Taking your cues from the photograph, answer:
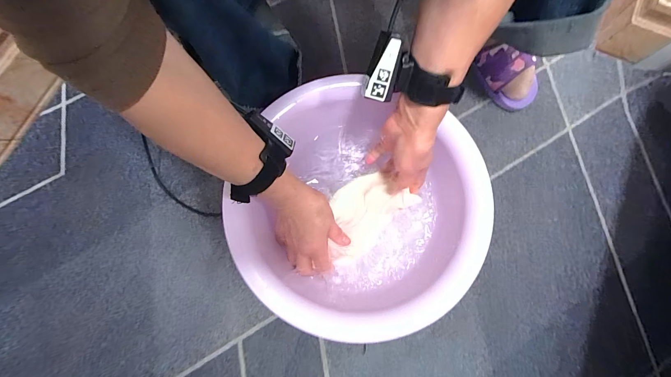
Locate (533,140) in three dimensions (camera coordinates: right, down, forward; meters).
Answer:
(0.366, -0.089, 0.547)

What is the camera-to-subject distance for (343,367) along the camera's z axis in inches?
18.17

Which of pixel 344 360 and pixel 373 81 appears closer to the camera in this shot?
pixel 373 81

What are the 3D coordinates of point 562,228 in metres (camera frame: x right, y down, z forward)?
(0.395, 0.071, 0.516)

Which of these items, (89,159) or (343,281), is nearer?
(343,281)

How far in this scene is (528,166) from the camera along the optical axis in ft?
1.76

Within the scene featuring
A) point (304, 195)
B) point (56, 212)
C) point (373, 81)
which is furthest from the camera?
point (56, 212)

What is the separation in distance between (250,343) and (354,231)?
0.793ft

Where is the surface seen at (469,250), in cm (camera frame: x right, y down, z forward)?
(17.2, 8.0, 37.9)

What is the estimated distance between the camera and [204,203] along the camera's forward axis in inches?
19.88

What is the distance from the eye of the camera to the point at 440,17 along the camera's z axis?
0.899ft

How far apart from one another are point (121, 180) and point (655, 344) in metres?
0.94

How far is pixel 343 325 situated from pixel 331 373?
0.15 meters

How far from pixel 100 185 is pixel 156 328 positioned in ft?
0.85

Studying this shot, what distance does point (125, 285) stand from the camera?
47.8 cm

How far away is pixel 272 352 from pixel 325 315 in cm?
16.2

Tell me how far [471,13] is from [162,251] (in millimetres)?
532

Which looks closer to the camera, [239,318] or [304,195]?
[304,195]

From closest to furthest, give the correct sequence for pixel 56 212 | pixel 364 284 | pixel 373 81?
pixel 373 81 < pixel 364 284 < pixel 56 212

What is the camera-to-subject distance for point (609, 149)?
547 millimetres

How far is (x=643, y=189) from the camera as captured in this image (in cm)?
53.7

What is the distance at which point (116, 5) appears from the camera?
184 mm

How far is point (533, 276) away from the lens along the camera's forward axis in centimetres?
50.1
